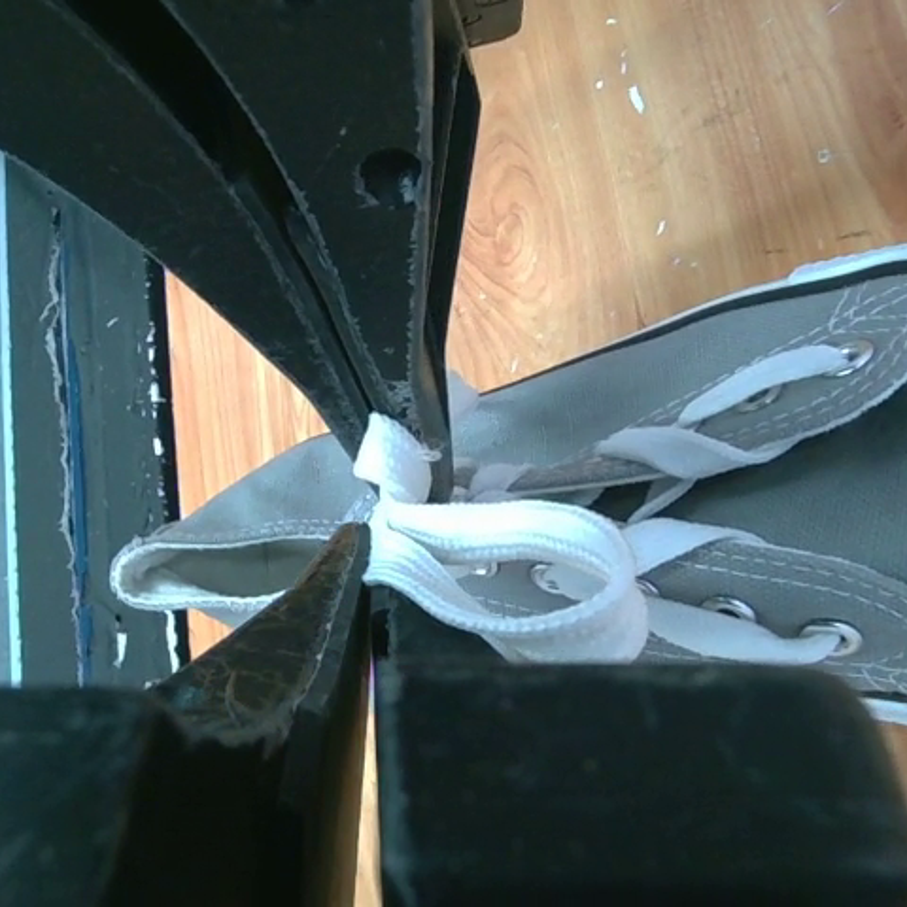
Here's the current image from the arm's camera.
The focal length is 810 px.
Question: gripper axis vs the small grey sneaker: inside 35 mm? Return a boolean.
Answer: False

